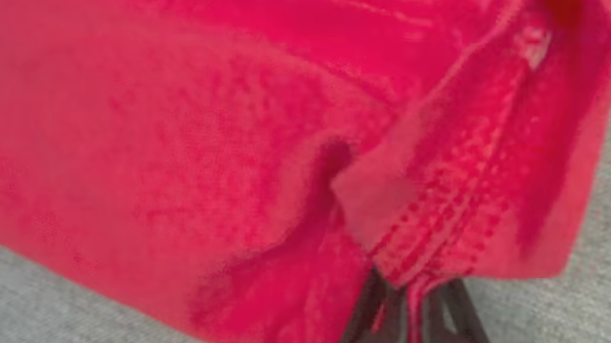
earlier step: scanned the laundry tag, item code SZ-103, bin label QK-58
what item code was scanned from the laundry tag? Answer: the item code scanned was SZ-103.
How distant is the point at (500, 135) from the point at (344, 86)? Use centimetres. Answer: Roughly 3 centimetres.
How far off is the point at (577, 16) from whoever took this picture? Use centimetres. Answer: About 8 centimetres.
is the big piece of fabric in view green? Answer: no, it's red
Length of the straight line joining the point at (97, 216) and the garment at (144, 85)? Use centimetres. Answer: approx 3 centimetres
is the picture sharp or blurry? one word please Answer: blurry
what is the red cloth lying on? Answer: the red cloth is on a grey, textured surface.
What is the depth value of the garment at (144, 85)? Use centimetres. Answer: It's 11 centimetres away.
